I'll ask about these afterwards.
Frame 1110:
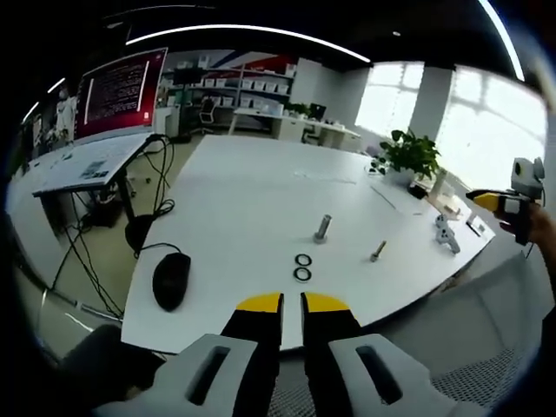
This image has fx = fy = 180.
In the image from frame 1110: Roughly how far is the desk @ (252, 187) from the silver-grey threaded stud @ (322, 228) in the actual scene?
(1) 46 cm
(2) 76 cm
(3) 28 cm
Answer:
3
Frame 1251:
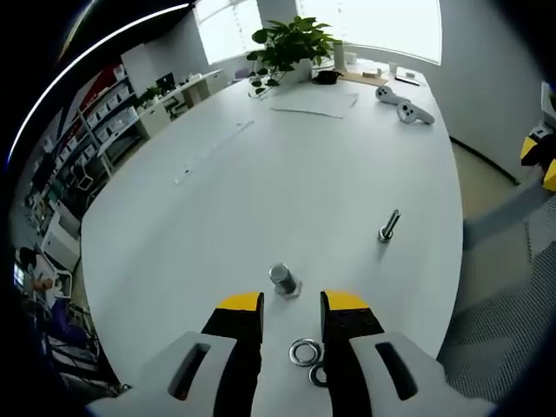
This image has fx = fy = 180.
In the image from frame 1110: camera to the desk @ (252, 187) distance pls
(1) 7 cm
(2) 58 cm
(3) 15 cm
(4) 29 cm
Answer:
2
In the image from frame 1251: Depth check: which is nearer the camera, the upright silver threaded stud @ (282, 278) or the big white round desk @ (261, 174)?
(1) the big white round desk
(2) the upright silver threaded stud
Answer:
2
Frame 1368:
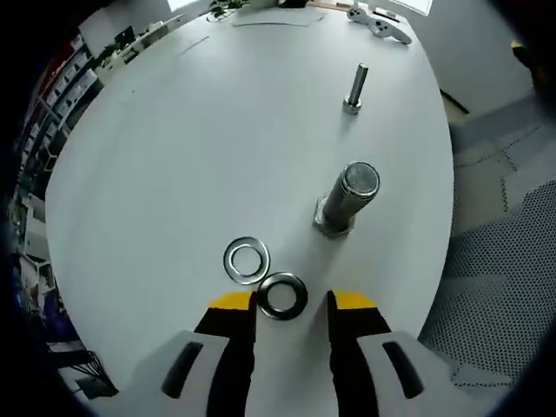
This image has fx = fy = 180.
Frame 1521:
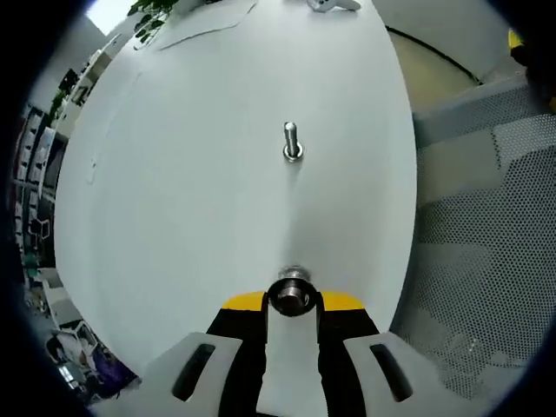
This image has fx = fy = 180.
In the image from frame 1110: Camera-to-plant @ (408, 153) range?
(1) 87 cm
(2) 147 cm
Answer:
1
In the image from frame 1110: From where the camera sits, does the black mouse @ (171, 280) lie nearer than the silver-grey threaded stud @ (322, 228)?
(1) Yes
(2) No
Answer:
1
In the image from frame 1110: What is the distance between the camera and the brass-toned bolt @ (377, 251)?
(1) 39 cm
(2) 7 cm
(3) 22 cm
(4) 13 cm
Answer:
1
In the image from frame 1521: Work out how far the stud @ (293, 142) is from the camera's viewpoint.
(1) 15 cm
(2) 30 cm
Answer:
1
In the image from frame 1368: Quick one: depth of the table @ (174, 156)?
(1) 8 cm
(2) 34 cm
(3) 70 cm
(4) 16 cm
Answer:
4
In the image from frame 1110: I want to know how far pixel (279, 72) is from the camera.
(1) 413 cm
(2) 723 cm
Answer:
1
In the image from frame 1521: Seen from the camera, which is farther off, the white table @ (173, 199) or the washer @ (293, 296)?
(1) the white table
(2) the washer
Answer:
1
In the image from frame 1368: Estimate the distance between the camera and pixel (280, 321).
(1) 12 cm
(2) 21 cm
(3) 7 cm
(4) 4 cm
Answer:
1
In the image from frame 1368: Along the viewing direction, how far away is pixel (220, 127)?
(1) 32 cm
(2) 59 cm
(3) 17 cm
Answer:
3
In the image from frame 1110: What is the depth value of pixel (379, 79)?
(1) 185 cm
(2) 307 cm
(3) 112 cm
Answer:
2
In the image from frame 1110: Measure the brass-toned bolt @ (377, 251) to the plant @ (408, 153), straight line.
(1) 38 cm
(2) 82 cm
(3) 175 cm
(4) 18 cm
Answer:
2
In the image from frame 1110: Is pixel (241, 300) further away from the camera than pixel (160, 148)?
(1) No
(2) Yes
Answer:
1
